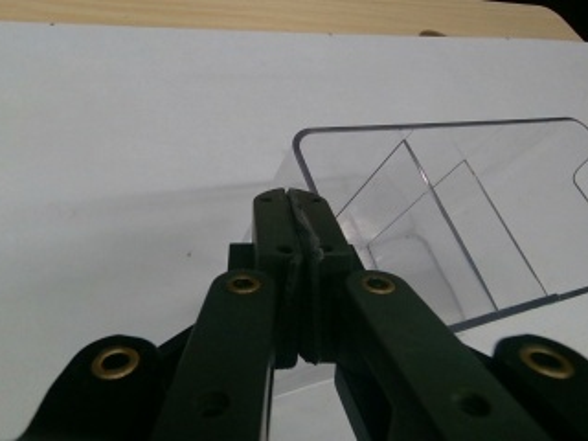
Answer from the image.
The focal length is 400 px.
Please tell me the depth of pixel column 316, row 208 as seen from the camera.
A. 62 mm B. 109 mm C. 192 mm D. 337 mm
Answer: B.
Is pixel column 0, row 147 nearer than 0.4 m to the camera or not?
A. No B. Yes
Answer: B.
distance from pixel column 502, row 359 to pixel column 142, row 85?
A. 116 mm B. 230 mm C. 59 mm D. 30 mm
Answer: B.
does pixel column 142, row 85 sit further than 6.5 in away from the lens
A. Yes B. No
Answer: A.
